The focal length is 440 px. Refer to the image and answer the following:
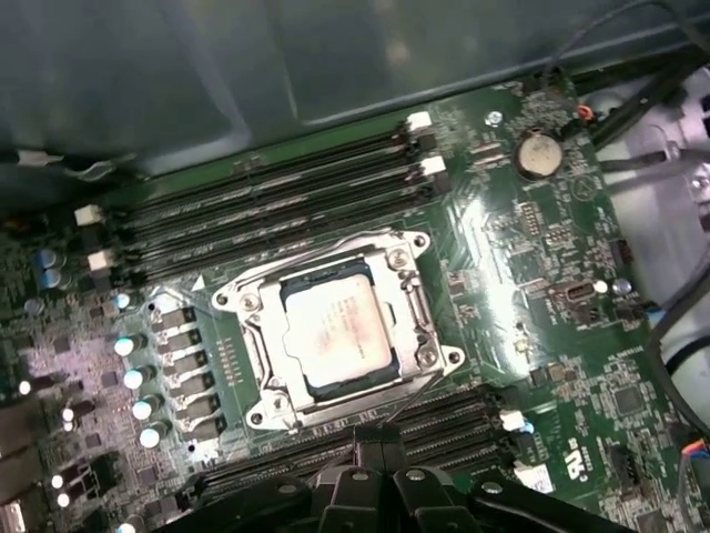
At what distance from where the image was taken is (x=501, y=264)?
8.15 inches

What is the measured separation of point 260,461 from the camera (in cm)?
19.6

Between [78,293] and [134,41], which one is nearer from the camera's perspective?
[134,41]

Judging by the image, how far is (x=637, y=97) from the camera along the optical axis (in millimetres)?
222

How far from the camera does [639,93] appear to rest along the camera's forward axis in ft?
0.730

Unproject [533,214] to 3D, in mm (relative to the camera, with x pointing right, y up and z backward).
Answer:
(86, 27, -209)

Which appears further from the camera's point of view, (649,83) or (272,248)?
(649,83)

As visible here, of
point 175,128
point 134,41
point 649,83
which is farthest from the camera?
point 649,83

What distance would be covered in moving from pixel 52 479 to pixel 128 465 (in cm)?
2.8

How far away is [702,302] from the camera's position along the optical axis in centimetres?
22.4

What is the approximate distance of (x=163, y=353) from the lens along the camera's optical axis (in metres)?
0.197

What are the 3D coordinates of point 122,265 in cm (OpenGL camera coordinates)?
(-10.0, 0.2, -18.9)

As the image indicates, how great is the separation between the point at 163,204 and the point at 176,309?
4.8cm

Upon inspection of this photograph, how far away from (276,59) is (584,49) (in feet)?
0.501

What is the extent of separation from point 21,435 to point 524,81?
0.274m

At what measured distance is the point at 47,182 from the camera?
0.580 feet

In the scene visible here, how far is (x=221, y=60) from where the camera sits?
0.438 feet

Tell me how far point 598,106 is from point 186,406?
253 millimetres

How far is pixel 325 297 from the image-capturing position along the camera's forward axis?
0.194 m

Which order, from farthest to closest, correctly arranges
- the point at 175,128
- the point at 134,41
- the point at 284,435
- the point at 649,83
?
the point at 649,83 > the point at 284,435 > the point at 175,128 > the point at 134,41

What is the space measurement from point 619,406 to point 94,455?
0.242m

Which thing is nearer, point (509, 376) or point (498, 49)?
point (498, 49)

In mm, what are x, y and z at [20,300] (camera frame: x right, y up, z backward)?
(-150, -13, -197)
